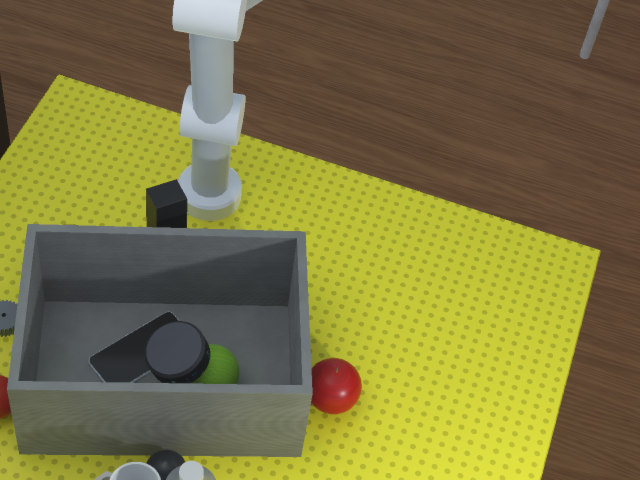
closer: the surface at (469, 234) or the surface at (300, 475):
the surface at (300, 475)
distance camera to the can at pixel (177, 353):
172 cm
estimated 3D distance, the surface at (257, 352) to the can at pixel (177, 353):
17 cm
straight-line distance the surface at (584, 2) to the surface at (62, 91):
203 cm
the surface at (180, 5) ↔ the surface at (76, 423) distance:
55 cm
